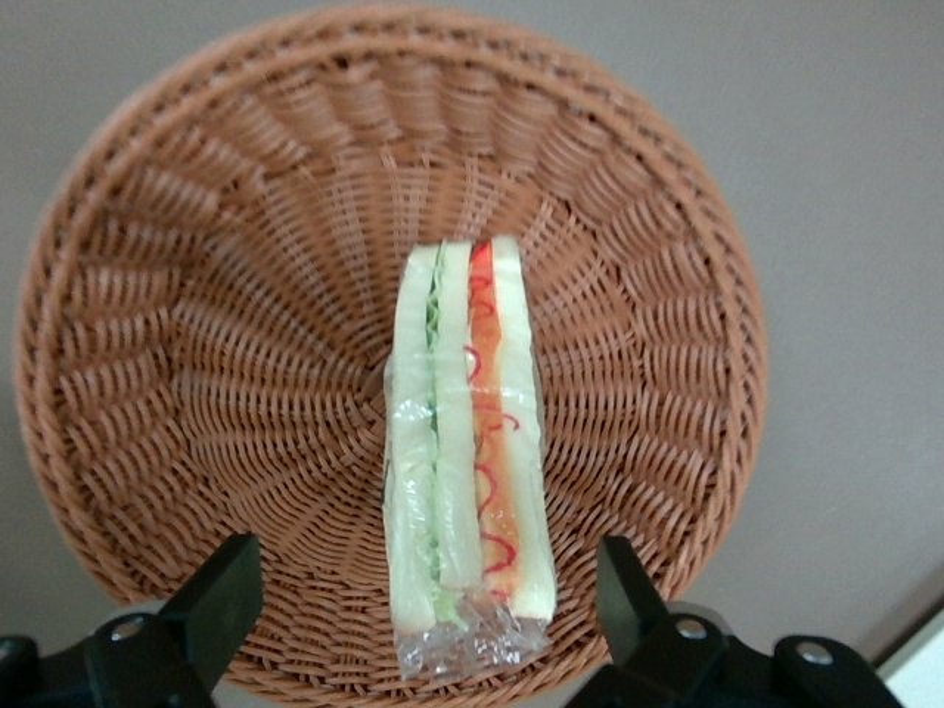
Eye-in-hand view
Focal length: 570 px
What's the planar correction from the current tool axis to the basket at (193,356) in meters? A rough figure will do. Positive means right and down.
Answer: [-0.12, -0.04]
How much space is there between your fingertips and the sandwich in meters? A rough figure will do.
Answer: 0.03
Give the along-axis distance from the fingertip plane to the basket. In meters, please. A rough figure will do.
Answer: 0.11
